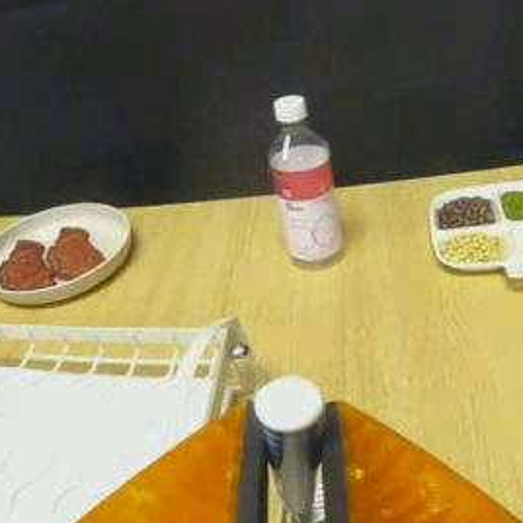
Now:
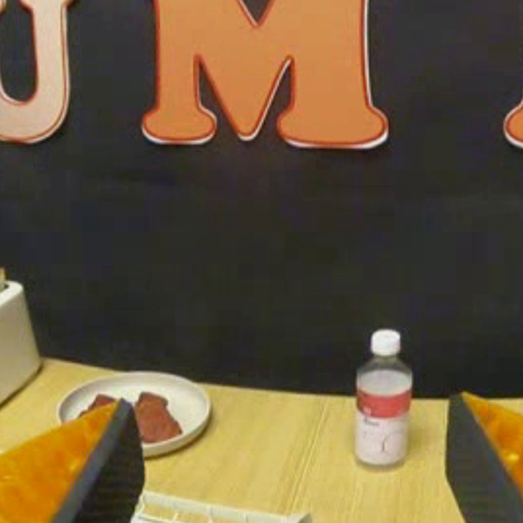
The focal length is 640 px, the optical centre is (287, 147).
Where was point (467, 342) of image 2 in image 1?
[389, 111]
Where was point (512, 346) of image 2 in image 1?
[439, 110]
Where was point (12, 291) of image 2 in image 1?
out of view
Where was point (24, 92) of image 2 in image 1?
out of view
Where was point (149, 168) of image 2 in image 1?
out of view
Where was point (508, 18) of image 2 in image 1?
out of view
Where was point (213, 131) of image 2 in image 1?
out of view
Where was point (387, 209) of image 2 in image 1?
out of view
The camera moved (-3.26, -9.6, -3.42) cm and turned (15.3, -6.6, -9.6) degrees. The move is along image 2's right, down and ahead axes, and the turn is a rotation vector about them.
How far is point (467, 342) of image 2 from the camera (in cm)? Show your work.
Match in image 1: (389, 111)
Lens distortion: too large to triangulate
Estimated depth ≈ 80.0 cm
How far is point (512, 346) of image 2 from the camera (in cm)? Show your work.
Match in image 1: (439, 110)
Lens distortion: too large to triangulate
Estimated depth ≈ 78.4 cm
